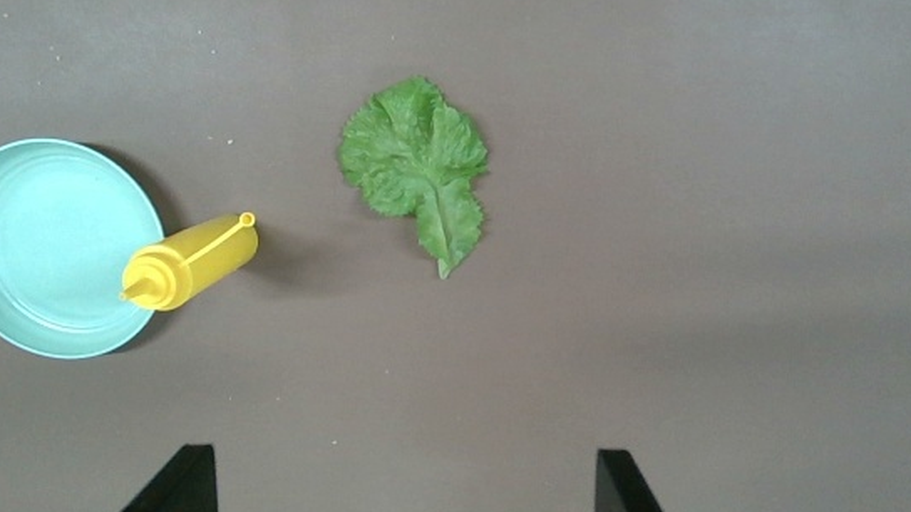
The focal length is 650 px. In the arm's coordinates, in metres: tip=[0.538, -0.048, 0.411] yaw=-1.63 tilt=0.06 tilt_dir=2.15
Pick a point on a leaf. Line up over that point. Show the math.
Leaf: at (411, 151)
Spot straight below the gripper: (460, 227)
Offset right in the image ≈ -0.041 m
Offset up in the image ≈ 0.066 m
Image right, in the arm's axes = (cos(yaw), sin(yaw)) = (cos(-1.63), sin(-1.63)) = (-0.059, -0.998)
Image up, in the arm's axes = (-sin(yaw), cos(yaw)) = (0.998, -0.059)
Move = offset right × image right + offset up × image up = -0.041 × (-0.059, -0.998) + 0.066 × (0.998, -0.059) = (0.068, 0.037) m
Goal = tip + move = (0.538, -0.048) + (0.068, 0.037) = (0.606, -0.011) m
Length of the move = √(0.068² + 0.037²) = 0.077 m
Already lined up (within 0.02 m)? 0.077 ≥ 0.02, so no
